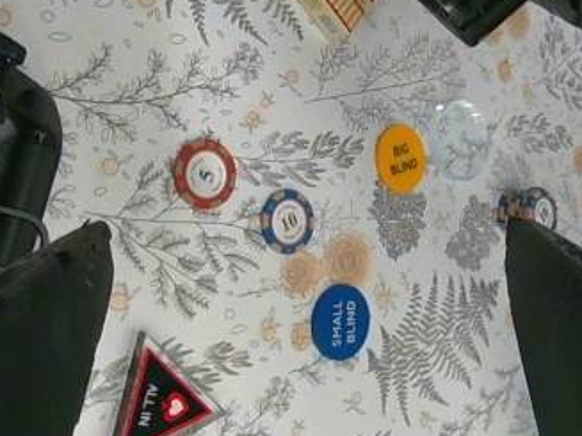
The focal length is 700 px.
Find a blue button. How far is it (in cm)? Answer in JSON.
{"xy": [342, 314], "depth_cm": 45.3}
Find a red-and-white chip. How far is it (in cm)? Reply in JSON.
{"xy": [203, 169], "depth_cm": 39.4}
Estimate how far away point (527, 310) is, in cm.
13.2
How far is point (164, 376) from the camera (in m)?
0.366
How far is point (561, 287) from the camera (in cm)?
11.4
